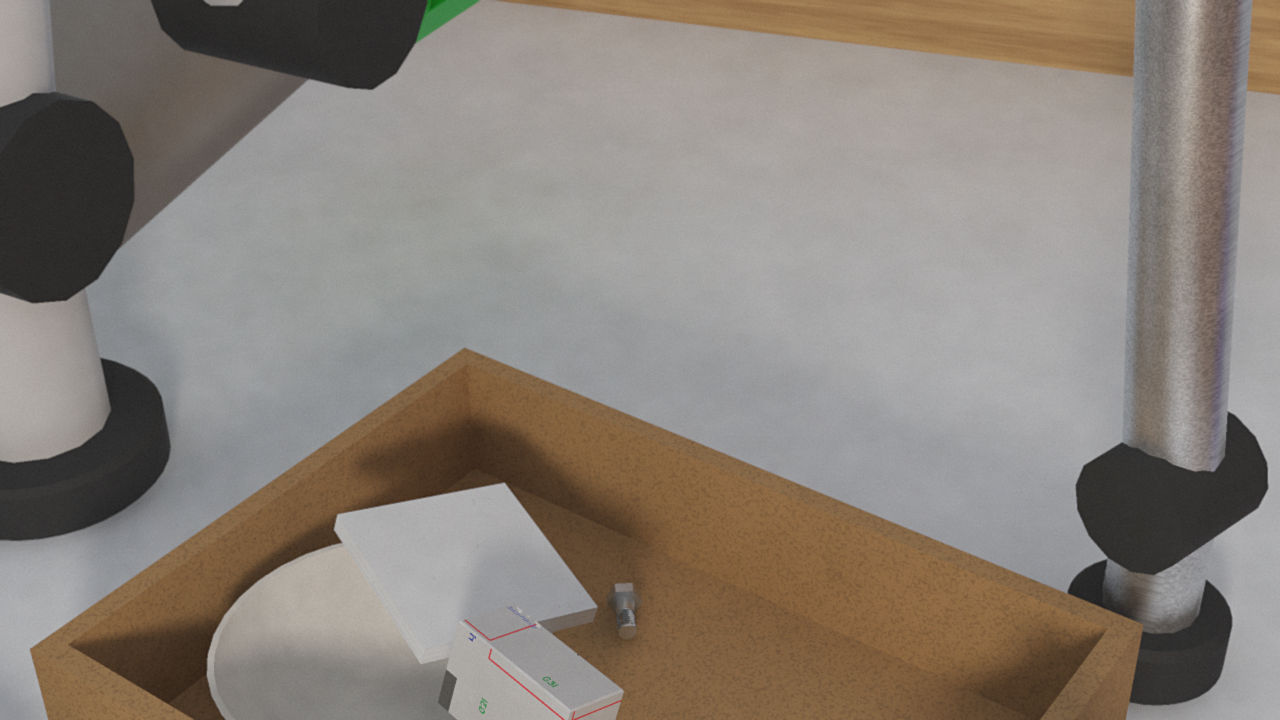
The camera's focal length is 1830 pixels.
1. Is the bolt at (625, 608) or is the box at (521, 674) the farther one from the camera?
bolt
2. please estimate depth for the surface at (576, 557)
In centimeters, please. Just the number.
98.1
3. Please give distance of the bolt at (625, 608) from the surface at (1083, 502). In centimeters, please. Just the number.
23.3
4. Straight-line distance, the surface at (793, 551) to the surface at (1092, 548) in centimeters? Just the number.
17.9
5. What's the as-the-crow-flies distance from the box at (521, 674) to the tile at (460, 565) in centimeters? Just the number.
11.1
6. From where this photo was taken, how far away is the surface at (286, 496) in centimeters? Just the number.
91.6
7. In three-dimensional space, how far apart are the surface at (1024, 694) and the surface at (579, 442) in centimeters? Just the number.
26.8
